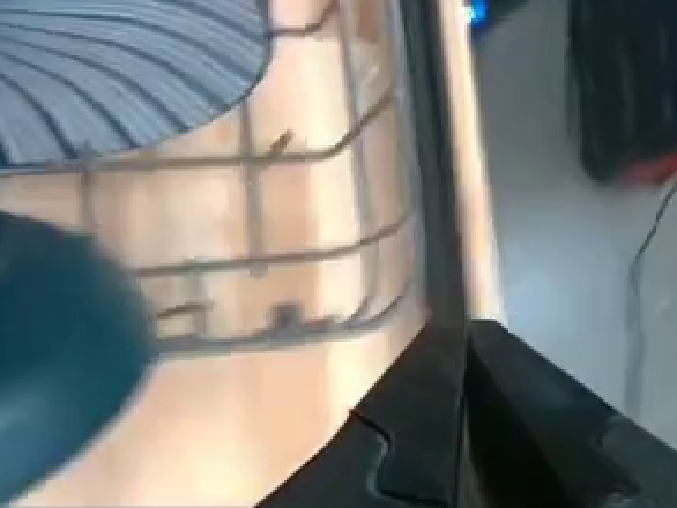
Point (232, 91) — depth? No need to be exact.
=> 26 cm.
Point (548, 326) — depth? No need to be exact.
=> 136 cm.
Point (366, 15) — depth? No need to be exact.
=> 37 cm.
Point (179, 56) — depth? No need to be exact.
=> 24 cm.
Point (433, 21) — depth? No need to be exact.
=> 38 cm.
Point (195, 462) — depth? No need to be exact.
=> 33 cm.
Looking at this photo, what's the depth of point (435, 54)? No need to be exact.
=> 38 cm.
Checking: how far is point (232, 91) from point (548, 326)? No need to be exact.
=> 119 cm.
